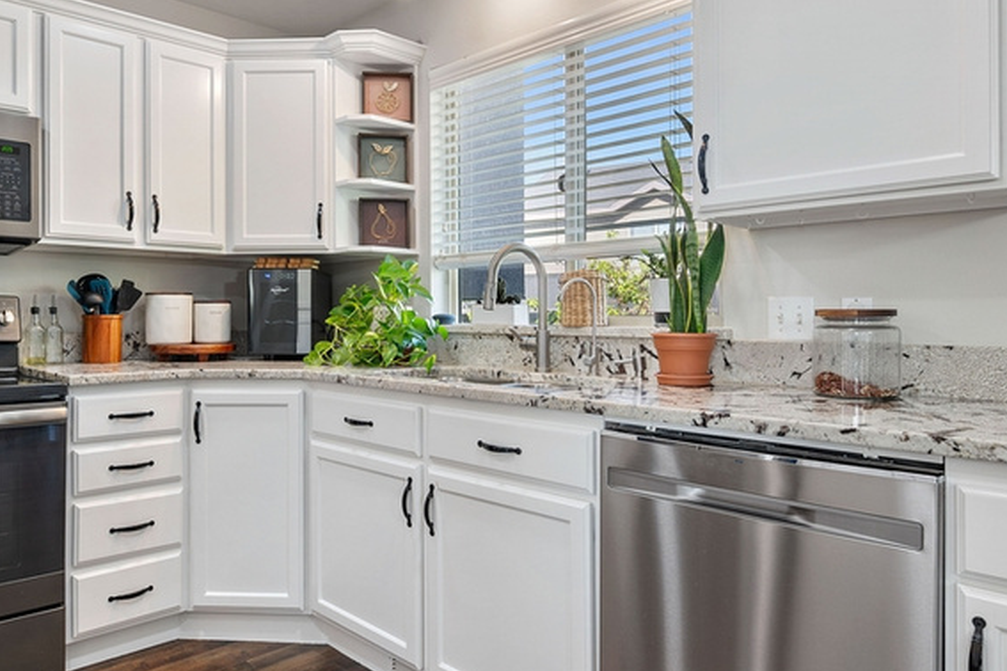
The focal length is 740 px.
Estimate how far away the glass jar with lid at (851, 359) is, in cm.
179.6
